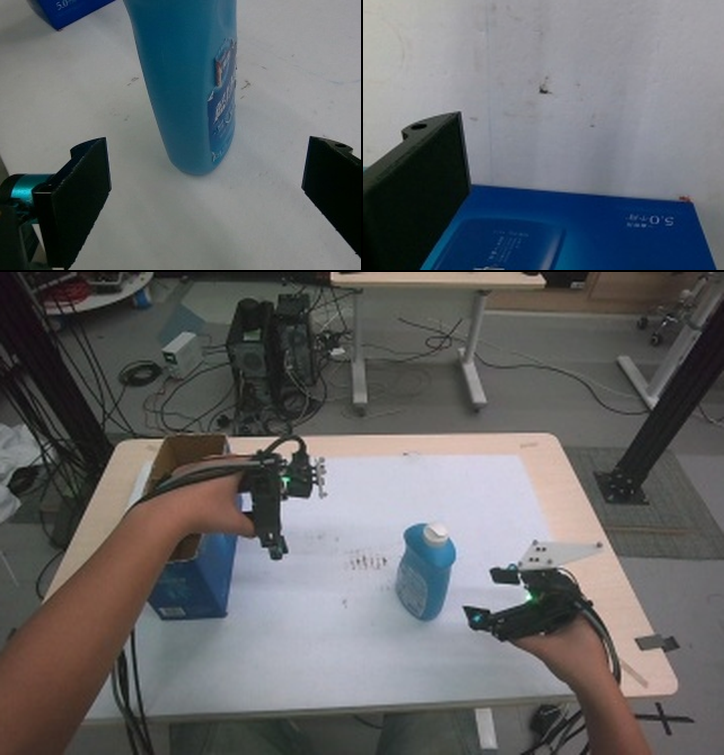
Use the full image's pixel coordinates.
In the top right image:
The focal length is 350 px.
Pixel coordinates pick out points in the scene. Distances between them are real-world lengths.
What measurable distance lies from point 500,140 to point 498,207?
0.165ft

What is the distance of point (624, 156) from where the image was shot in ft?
0.851

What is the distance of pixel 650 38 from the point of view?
8.82 inches

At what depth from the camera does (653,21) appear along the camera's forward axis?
0.220m

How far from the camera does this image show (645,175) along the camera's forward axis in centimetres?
26.2

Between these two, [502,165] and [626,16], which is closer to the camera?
[626,16]

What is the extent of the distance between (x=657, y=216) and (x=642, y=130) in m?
0.063

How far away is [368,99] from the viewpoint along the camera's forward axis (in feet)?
0.937

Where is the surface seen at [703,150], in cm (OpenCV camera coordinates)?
(12.0, 1.2, 24.5)

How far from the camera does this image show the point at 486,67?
0.256 m

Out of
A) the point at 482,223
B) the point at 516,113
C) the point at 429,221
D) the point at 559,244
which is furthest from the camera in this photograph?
the point at 516,113

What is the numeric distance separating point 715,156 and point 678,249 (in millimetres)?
80

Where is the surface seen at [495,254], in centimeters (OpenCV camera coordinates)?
(-2.7, 7.0, 21.1)

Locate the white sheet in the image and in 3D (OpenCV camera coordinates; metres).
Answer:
(621, 46), at (0.054, -0.061, 0.230)

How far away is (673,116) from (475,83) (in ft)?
0.484

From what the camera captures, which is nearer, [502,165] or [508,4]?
[508,4]

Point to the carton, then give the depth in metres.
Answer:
(581, 253), 0.210 metres

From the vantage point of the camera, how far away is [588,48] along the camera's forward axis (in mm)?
236

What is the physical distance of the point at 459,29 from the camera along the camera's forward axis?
0.250 meters
